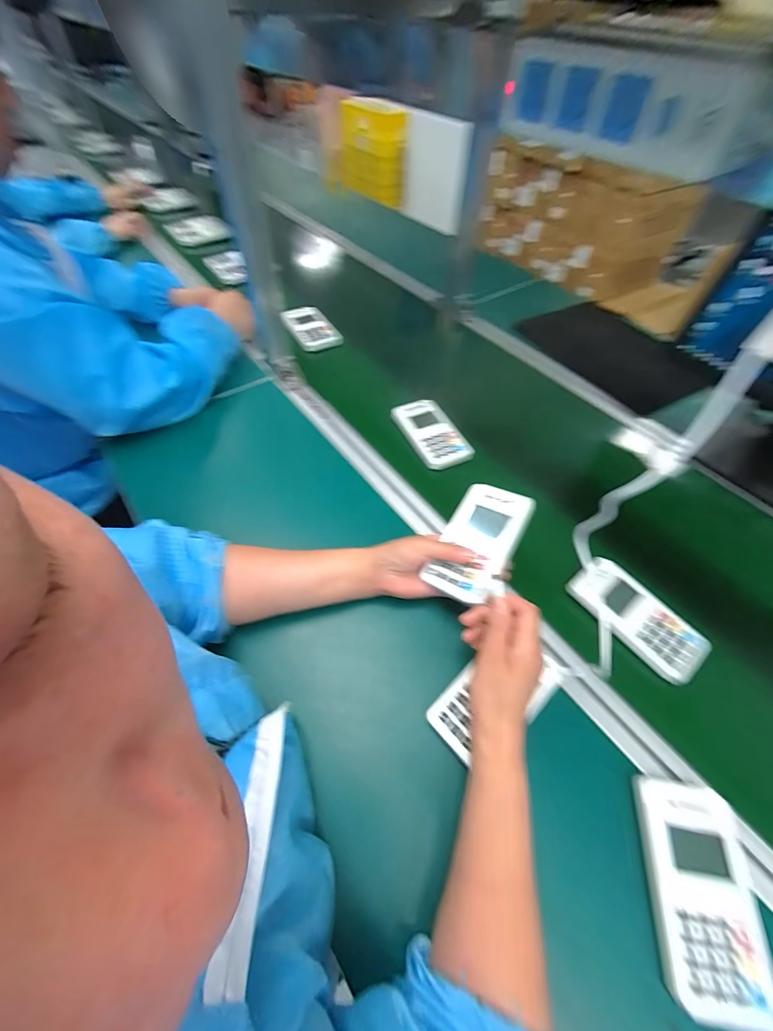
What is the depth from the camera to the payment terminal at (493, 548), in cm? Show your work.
Edge pixels: (506, 490), (451, 599)
Real size parallel to the image plane ≈ 14.0 cm
Size in pixels = sqrt((506 - 451)^2 + (599 - 490)^2) = 122 px
Focal length ≈ 380 px
Distance = focal length * real size / size in pixels = 380 * 14.0 / 122 = 43.6 cm
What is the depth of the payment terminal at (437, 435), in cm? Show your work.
Edge pixels: (409, 402), (456, 465)
Real size parallel to the image plane ≈ 13.0 cm
Size in pixels = sqrt((456 - 409)^2 + (465 - 402)^2) = 79 px
Distance = focal length * real size / size in pixels = 380 * 13.0 / 79 = 62.5 cm
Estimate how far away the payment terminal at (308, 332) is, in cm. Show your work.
Edge pixels: (282, 313), (342, 342)
Real size parallel to the image plane ≈ 14.0 cm
Size in pixels = sqrt((342 - 282)^2 + (342 - 313)^2) = 67 px
Distance = focal length * real size / size in pixels = 380 * 14.0 / 67 = 79.4 cm
